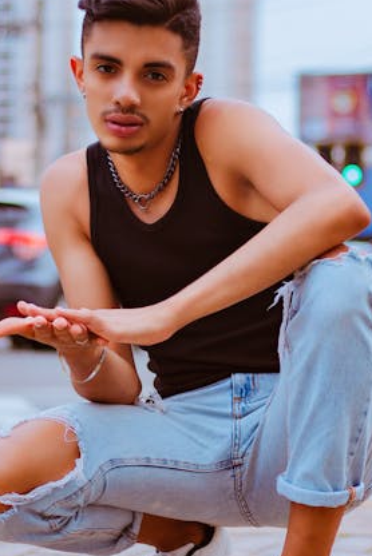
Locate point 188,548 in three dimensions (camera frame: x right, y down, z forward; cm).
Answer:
(0, 61, 384)

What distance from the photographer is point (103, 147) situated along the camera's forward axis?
12.3ft

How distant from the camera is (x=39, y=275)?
16397mm

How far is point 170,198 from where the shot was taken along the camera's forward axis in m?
3.69

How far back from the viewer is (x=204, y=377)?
3.71m

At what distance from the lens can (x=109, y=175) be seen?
374cm

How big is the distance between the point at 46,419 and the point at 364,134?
71.7m

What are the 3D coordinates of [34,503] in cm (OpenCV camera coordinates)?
(-31, 46, 349)

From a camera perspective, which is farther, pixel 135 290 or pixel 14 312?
pixel 14 312

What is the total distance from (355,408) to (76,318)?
0.58 meters

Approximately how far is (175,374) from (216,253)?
293 mm

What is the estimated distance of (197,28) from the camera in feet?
11.9

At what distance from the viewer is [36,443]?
3.49m

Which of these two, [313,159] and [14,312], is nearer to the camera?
[313,159]

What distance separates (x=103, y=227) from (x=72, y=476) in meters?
0.57

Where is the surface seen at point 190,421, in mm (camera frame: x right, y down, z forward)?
(10, 306, 3636)

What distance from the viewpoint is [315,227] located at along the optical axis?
11.2 feet

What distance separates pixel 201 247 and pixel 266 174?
8.8 inches

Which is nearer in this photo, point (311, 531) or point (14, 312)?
point (311, 531)

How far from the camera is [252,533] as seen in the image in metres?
5.70

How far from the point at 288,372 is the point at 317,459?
21 centimetres
